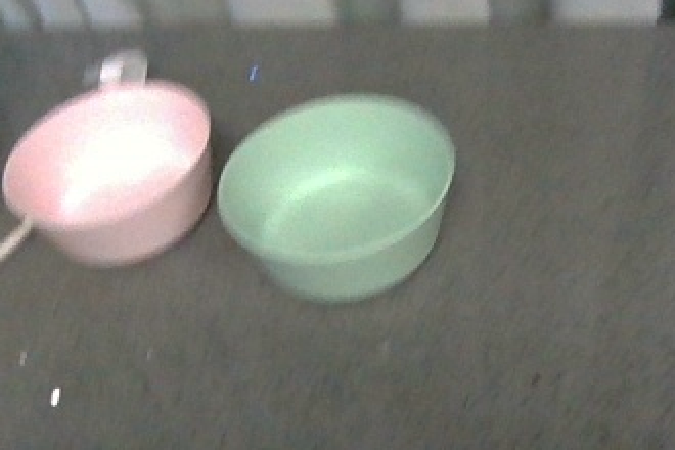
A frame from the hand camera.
### What's the grasp width for the pink bowl at (x=111, y=174)?
Options: 502 millimetres | 115 millimetres | 188 millimetres | 307 millimetres
115 millimetres

### Say how far the green bowl at (x=334, y=193) is from the pink bowl at (x=111, y=174).
Options: 139 millimetres | 297 millimetres
139 millimetres

